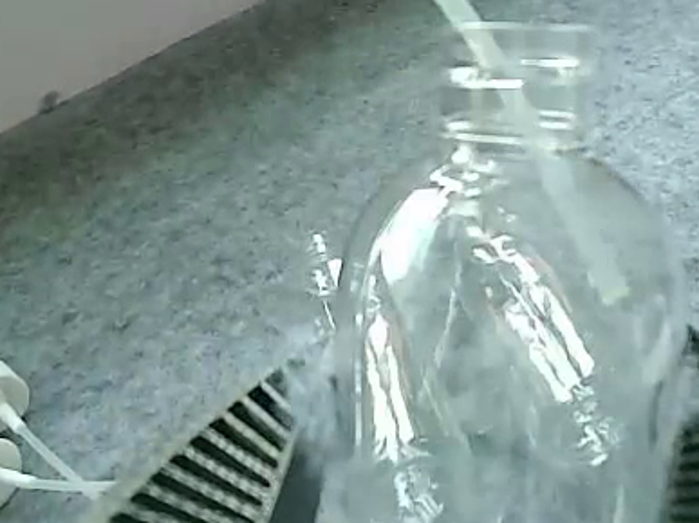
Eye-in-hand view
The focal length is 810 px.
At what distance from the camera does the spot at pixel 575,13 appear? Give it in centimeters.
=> 47.2 centimeters.
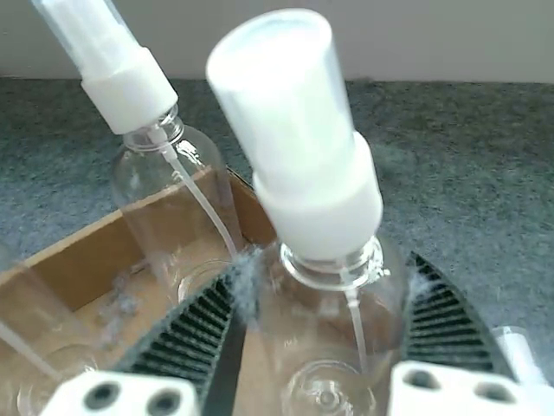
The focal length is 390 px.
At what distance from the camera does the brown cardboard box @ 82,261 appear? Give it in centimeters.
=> 18.7 centimeters.
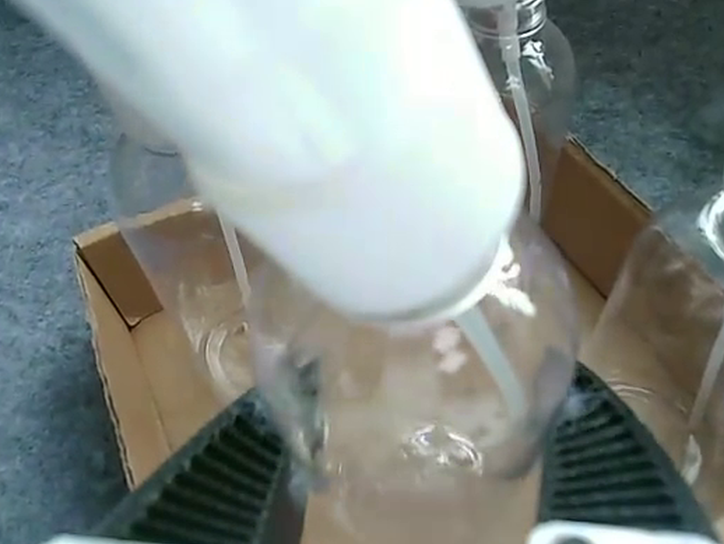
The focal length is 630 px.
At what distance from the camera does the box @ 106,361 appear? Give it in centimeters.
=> 18.2 centimeters.
